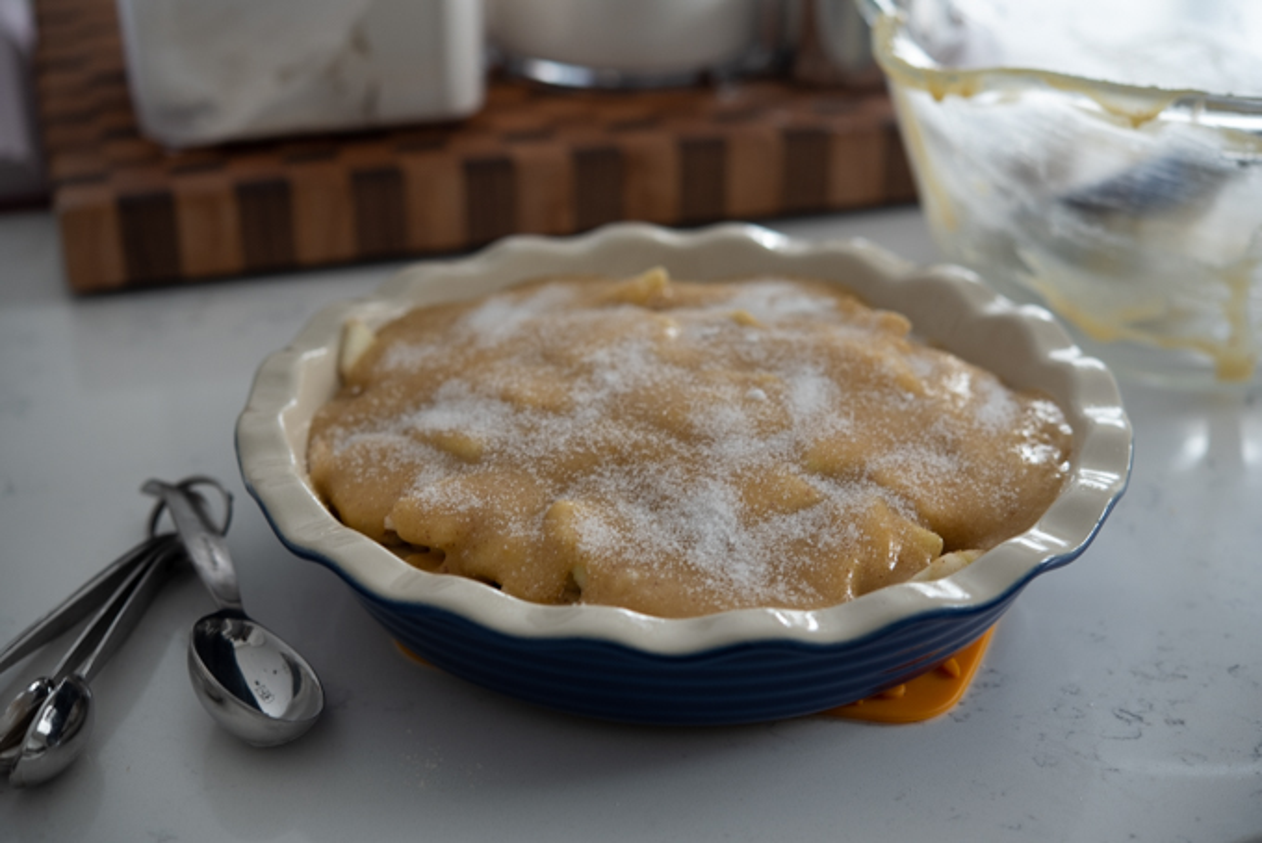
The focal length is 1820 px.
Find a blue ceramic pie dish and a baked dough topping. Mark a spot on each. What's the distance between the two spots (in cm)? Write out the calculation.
Blue ceramic pie dish: pixel (713, 641), depth ≈ 46.6 cm
Baked dough topping: pixel (682, 442), depth ≈ 54.6 cm
Offset across the image ≈ 5.0 cm
Depth offset = 54.6 - 46.6 = 8.0 cm
Straight-line distance = sqrt(offset across the image^2 + depth offset^2) = sqrt(5.0^2 + 8.0^2) = 9.4 cm
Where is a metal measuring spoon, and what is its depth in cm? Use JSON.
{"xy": [238, 641], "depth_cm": 52.8}
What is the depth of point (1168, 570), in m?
0.592
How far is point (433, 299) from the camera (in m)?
0.665
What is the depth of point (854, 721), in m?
0.523
